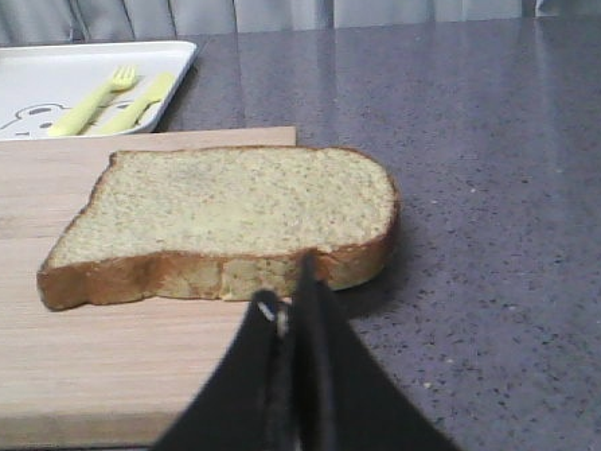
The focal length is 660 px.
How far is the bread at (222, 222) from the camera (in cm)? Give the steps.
Actual size ≈ 14.0 cm
Endpoints: (63, 231), (396, 214)
Size in pixels = √((396 - 63)² + (231 - 214)²) = 333 px
Distance = focal length · actual size / size in pixels = 660 · 14.0 / 333 = 27.7 cm
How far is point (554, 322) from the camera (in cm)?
25.9
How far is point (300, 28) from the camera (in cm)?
76.9
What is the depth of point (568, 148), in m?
0.411
